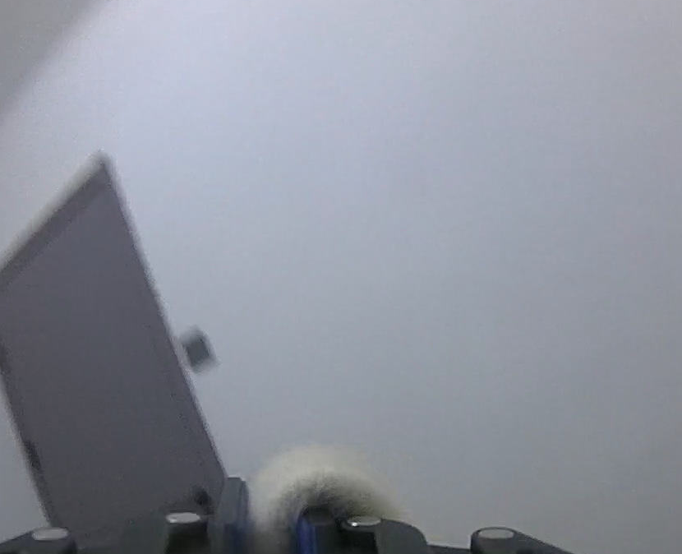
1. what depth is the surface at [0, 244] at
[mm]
About 2219 millimeters.
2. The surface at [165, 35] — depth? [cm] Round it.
176 centimeters, roughly.
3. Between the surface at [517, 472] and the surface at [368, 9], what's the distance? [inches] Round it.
Around 45 inches.
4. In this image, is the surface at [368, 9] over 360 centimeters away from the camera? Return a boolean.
False
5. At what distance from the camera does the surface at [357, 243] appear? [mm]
The depth is 1477 millimeters.
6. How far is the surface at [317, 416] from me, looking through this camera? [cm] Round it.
Approximately 153 centimeters.
